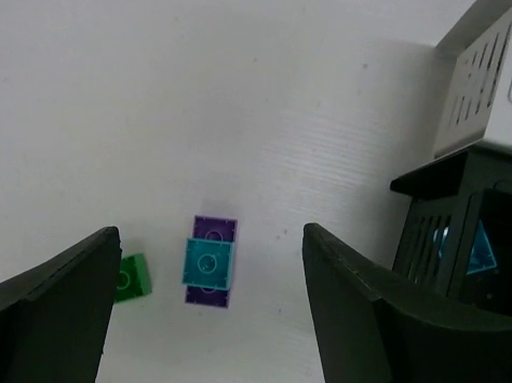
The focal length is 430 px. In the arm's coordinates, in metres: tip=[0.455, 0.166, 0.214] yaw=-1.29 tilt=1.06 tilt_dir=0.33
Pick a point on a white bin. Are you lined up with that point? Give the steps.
White bin: pixel (483, 80)
Spot straight below the gripper: (244, 247)
Gap right in the image ≈ 0.145 m
Gap up in the image ≈ 0.089 m
Image right, in the arm's axes = (cos(yaw), sin(yaw)) = (cos(-1.29), sin(-1.29)) = (0.277, -0.961)
Image up, in the arm's axes = (-sin(yaw), cos(yaw)) = (0.961, 0.277)
Move = gap right * image right + gap up * image up = 0.145 * (0.277, -0.961) + 0.089 * (0.961, 0.277) = (0.126, -0.115) m
New position = tip + move = (0.455, 0.166) + (0.126, -0.115) = (0.581, 0.051) m
Length of the move = sqrt(0.126^2 + (-0.115)^2) = 0.171 m
Lined up (within 0.02 m)? 0.171 >= 0.02, so no
